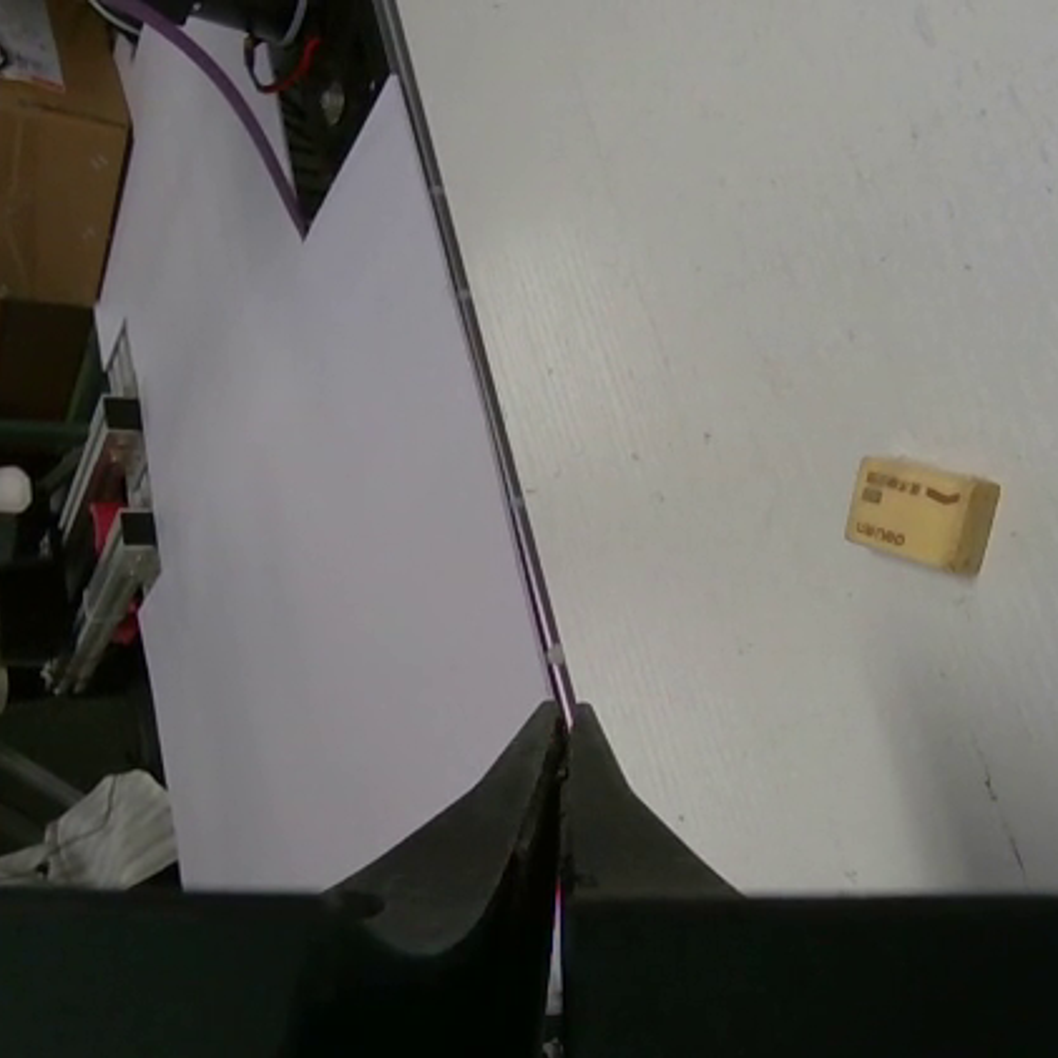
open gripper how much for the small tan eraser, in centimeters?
2.2 cm
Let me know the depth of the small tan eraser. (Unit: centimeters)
23.5 cm
